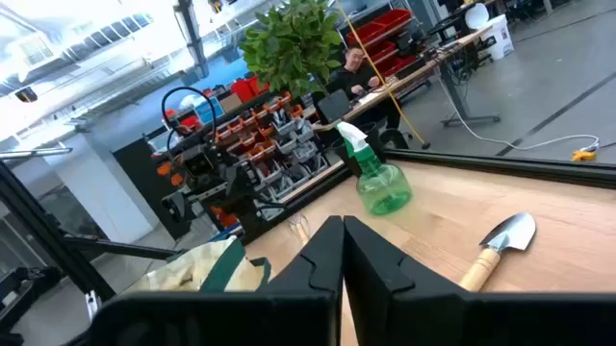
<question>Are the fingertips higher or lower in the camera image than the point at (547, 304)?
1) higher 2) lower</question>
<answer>1</answer>
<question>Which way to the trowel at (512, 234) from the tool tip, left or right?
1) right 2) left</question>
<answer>1</answer>
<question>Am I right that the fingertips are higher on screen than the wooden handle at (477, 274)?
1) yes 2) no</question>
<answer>1</answer>
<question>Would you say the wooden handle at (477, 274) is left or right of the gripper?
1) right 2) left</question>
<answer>1</answer>
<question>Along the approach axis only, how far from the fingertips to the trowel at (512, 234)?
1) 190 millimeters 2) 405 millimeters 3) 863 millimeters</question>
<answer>1</answer>
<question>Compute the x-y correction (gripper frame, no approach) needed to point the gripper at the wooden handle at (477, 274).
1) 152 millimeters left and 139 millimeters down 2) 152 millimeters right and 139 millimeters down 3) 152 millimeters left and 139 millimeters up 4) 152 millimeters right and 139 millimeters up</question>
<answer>2</answer>
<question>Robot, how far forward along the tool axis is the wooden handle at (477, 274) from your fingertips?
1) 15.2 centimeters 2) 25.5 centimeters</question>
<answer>1</answer>
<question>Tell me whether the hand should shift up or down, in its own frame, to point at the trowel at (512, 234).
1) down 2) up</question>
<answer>1</answer>
